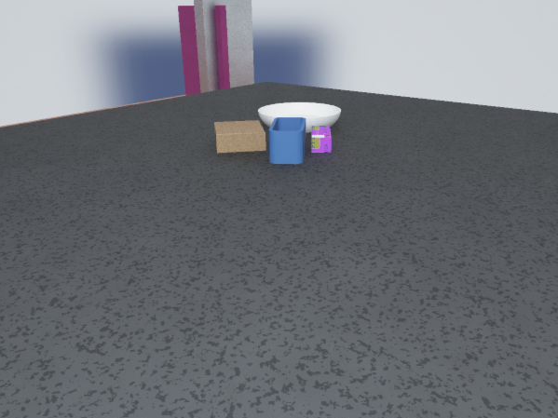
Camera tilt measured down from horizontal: 23 deg
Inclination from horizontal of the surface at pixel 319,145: 90 deg
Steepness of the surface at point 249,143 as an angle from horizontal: 90 deg
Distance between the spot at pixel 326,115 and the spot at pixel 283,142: 23.5cm
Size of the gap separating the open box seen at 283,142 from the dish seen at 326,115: 5.8cm
